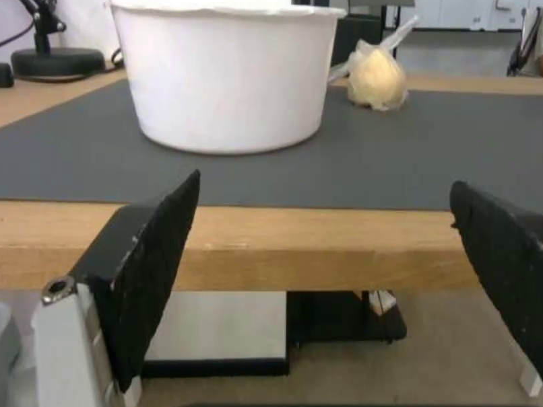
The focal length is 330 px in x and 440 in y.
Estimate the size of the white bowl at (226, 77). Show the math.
Physical size ≈ 16.9 cm
Edges: (127, 74), (326, 82)
Apparent size = sqrt((326 - 127)^2 + (82 - 74)^2) = 199 px
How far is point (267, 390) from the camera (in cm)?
106.9
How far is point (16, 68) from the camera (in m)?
0.546
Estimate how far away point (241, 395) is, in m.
1.053
